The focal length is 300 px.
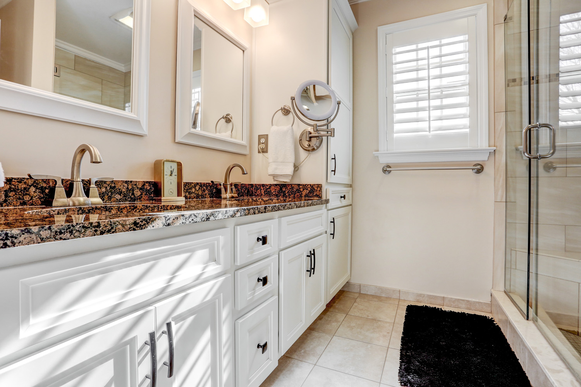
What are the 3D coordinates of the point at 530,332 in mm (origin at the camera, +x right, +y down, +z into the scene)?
(1175, 681, 1446)

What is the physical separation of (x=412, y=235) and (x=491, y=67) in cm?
134

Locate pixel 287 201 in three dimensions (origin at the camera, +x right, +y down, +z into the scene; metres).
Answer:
(-0.01, 0.04, 1.53)

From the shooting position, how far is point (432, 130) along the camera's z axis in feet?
7.34

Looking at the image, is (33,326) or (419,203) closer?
(33,326)

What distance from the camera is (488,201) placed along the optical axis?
7.04ft

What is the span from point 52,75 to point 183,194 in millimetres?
703

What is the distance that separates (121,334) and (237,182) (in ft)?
4.71

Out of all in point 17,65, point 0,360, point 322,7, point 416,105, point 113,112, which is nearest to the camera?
point 0,360

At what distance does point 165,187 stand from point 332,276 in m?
1.24

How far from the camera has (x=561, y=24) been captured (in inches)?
52.1

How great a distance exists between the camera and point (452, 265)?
2246 mm

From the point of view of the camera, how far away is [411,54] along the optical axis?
2.31 m

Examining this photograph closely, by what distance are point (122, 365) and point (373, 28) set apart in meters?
2.74

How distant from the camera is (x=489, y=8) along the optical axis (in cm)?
213

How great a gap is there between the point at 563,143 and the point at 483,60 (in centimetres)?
110

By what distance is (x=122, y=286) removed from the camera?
0.64 m

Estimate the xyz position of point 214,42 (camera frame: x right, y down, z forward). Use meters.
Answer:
(-0.46, -0.91, 1.78)

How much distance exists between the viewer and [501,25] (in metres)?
2.09

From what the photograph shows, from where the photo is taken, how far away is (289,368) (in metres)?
1.47

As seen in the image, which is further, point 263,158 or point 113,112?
point 263,158

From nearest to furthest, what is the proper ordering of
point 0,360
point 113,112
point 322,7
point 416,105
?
point 0,360, point 113,112, point 322,7, point 416,105

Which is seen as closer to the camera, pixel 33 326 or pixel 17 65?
pixel 33 326
